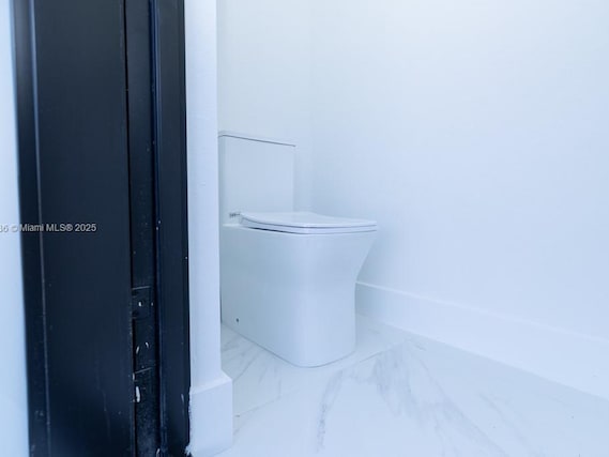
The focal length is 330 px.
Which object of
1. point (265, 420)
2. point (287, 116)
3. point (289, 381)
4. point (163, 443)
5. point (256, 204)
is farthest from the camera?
point (287, 116)

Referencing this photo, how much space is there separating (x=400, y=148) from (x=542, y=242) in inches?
24.4

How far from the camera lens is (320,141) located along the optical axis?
1.76 metres

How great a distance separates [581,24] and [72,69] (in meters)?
1.26

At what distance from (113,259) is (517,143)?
117cm

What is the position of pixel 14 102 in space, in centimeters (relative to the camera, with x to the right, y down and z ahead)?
(-38, -17, 42)

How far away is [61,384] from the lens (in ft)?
1.49

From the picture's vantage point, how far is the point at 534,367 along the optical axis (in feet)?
3.33

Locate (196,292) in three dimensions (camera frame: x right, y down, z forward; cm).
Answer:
(-21, 13, 63)

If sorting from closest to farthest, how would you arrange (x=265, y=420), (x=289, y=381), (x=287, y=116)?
(x=265, y=420) → (x=289, y=381) → (x=287, y=116)

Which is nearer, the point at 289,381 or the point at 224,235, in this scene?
the point at 289,381

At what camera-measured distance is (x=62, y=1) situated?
44 cm

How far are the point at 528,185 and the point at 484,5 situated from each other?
64 centimetres

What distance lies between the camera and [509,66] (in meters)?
1.07

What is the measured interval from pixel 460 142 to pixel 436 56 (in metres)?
0.36

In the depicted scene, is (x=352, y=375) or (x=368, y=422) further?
(x=352, y=375)

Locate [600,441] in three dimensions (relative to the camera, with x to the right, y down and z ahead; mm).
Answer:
(663, 477, 741)

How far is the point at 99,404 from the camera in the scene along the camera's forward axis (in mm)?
487

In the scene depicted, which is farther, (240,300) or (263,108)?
(263,108)

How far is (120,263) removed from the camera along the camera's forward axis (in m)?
0.51

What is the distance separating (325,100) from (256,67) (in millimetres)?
390

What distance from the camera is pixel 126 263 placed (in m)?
0.52

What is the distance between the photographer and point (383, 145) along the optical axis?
1448mm
